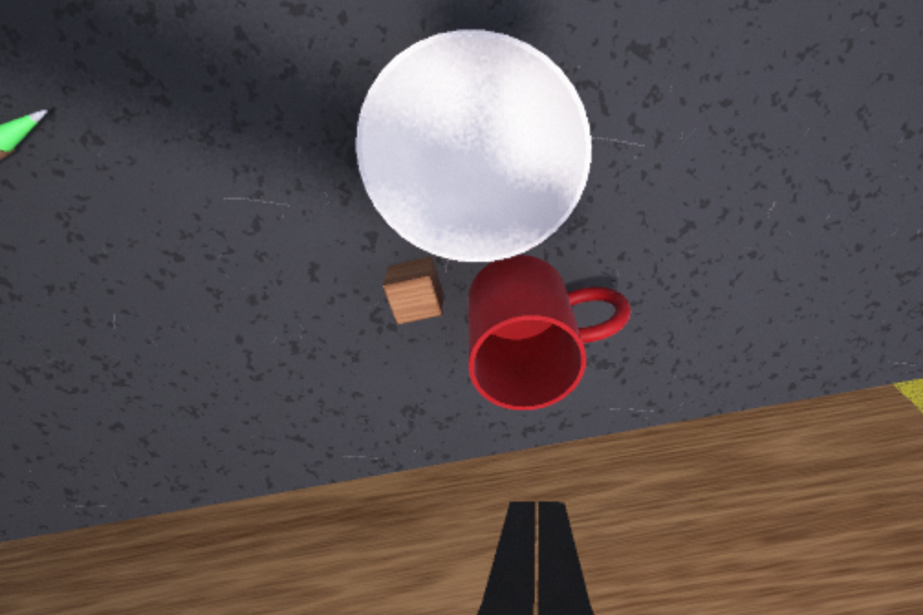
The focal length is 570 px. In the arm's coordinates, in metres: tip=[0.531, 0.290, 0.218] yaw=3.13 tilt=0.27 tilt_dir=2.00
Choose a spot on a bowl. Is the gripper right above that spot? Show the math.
Bowl: at (473, 145)
Spot straight below the gripper: (491, 164)
Gap right in the image ≈ -0.010 m
Gap up in the image ≈ 0.012 m
Image right, in the arm's axes = (cos(yaw), sin(yaw)) = (cos(3.13), sin(3.13)) = (-1.000, 0.012)
Image up, in the arm's axes = (-sin(yaw), cos(yaw)) = (-0.012, -1.000)
Move = gap right × image right + gap up × image up = -0.010 × (-1.000, 0.012) + 0.012 × (-0.012, -1.000) = (0.010, -0.012) m
New position = tip + move = (0.531, 0.290) + (0.010, -0.012) = (0.541, 0.278) m
Distance to move = √(0.010² + (-0.012)²) = 0.016 m
Lined up (within 0.02 m)? 0.016 < 0.02, so yes
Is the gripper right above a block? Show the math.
Block: at (414, 290)
Spot straight below the gripper: (491, 164)
Gap right in the image ≈ -0.053 m
Gap up in the image ≈ -0.074 m
Image right, in the arm's axes = (cos(yaw), sin(yaw)) = (cos(3.13), sin(3.13)) = (-1.000, 0.012)
Image up, in the arm's axes = (-sin(yaw), cos(yaw)) = (-0.012, -1.000)
Move = gap right × image right + gap up × image up = -0.053 × (-1.000, 0.012) + (-0.074) × (-0.012, -1.000) = (0.054, 0.073) m
New position = tip + move = (0.531, 0.290) + (0.054, 0.073) = (0.585, 0.363) m
Distance to move = √(0.054² + 0.073²) = 0.091 m
Lined up (within 0.02 m)? 0.091 ≥ 0.02, so no
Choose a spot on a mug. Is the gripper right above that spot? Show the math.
Mug: at (532, 348)
Spot straight below the gripper: (491, 164)
Gap right in the image ≈ 0.025 m
Gap up in the image ≈ -0.134 m
Image right, in the arm's axes = (cos(yaw), sin(yaw)) = (cos(3.13), sin(3.13)) = (-1.000, 0.012)
Image up, in the arm's axes = (-sin(yaw), cos(yaw)) = (-0.012, -1.000)
Move = gap right × image right + gap up × image up = 0.025 × (-1.000, 0.012) + (-0.134) × (-0.012, -1.000) = (-0.023, 0.134) m
New position = tip + move = (0.531, 0.290) + (-0.023, 0.134) = (0.508, 0.424) m
Distance to move = √((-0.023)² + 0.134²) = 0.136 m
Lined up (within 0.02 m)? 0.136 ≥ 0.02, so no
